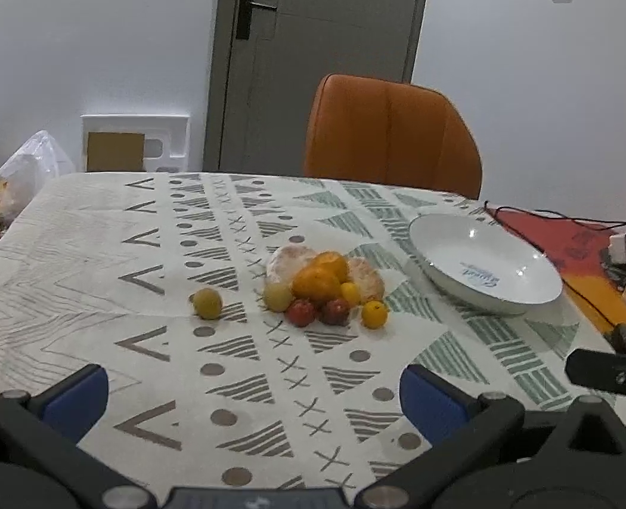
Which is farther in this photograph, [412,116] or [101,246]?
[412,116]

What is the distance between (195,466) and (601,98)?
122.0 cm

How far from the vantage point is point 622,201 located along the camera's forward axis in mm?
907

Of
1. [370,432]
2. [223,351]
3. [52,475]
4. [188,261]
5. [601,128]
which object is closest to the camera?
[52,475]

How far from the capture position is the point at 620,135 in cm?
89.2

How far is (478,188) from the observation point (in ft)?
3.407

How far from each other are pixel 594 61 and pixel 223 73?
1.370 metres

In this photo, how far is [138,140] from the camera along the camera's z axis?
167.7cm

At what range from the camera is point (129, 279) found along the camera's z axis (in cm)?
38.8

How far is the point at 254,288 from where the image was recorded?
424mm

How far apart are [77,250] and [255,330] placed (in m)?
0.213

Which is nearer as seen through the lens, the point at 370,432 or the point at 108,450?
the point at 108,450

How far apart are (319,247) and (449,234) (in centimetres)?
18.9

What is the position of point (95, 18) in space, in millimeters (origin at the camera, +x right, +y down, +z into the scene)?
(-829, -949, 1424)

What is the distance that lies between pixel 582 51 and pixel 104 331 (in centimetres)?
129.2

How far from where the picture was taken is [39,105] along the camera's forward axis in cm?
151.7

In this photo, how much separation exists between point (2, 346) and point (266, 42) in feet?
5.504

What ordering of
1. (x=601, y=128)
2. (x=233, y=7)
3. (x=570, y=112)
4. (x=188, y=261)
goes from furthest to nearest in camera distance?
(x=233, y=7), (x=570, y=112), (x=601, y=128), (x=188, y=261)

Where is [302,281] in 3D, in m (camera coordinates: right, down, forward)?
(-0.009, 0.024, 0.401)

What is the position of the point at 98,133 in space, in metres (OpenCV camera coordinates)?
(-0.864, -0.503, 1.610)

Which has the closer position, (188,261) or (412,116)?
(188,261)

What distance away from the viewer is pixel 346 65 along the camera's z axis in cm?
179.5

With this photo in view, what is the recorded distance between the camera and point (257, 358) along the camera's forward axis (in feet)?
1.119
